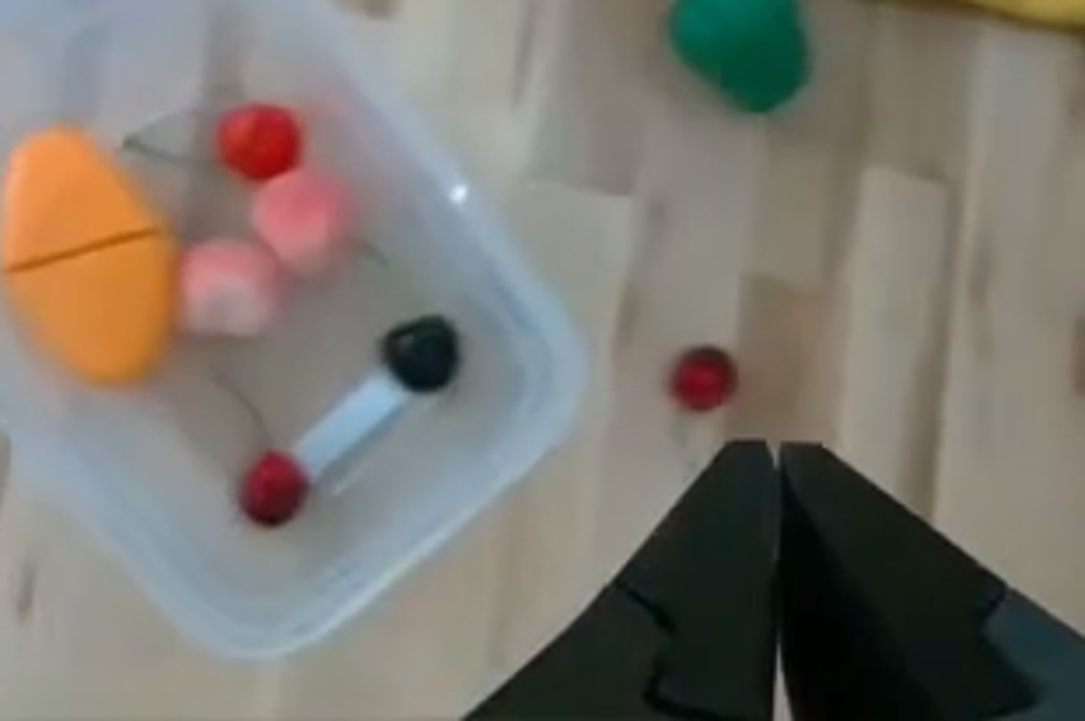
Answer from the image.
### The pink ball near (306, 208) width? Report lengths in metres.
about 0.028 m

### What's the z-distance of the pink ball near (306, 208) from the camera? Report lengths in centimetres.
about 34.1 cm

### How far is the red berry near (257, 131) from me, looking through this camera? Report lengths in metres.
about 0.347 m

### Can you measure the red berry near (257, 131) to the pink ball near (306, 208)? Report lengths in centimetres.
about 3.0 cm

